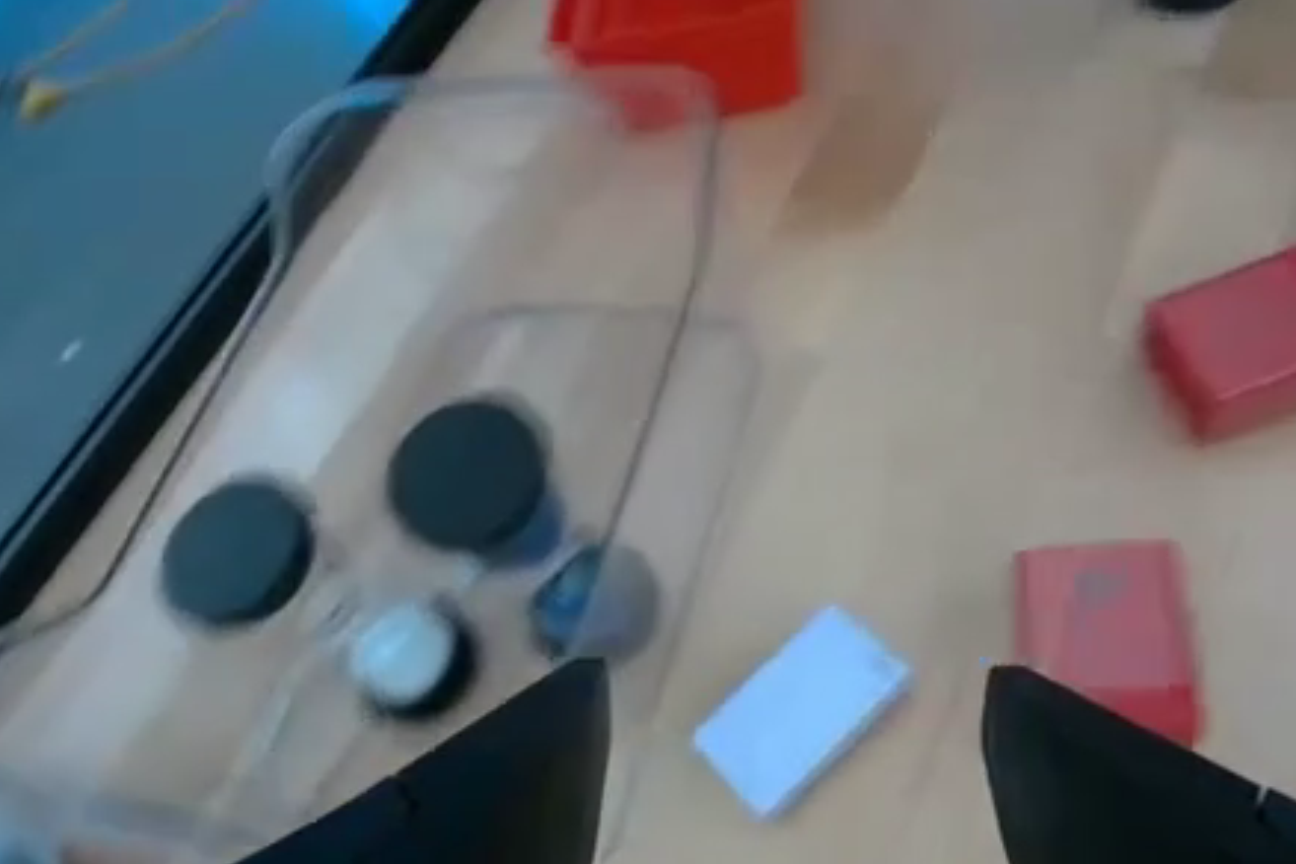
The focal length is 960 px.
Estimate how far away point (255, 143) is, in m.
2.08
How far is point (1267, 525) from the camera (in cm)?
29.4
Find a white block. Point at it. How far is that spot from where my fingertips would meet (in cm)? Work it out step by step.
Where the fingertips would meet: pixel (793, 704), depth ≈ 11.0 cm
White block: pixel (800, 705), depth ≈ 29.1 cm
Ahead = object depth − fingertip depth = 29.1 − 11.0 = 18.1 cm
Right of the fingertips ≈ 1.9 cm
Down from the fingertips ≈ 3.2 cm
Straight-line distance = √(ahead² + right² + down²) = √(18.1² + 1.9² + 3.2²) = 18.5 cm
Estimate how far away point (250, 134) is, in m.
2.10
